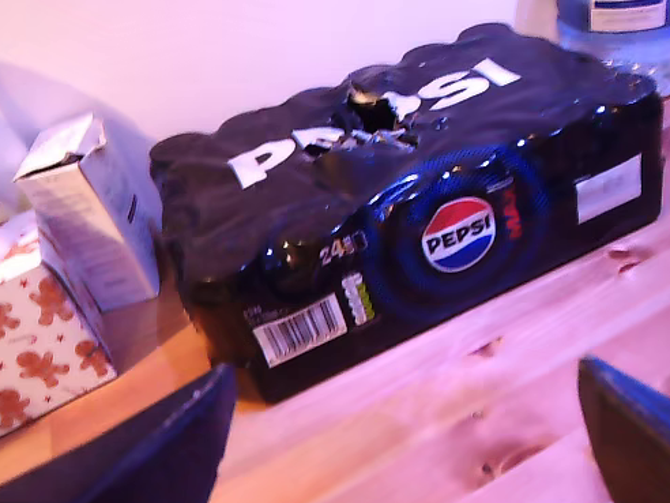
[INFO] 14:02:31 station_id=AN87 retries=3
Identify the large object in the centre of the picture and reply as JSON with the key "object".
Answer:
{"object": "shrink-wrapped multipack of Pepsi"}
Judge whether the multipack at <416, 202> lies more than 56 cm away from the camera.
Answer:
no
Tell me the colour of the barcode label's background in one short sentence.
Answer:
The barcode label's background is white.
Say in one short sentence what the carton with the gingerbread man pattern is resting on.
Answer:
The gingerbread-patterned carton is resting on a wooden surface.
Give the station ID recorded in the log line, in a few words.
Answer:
Station ID AN87
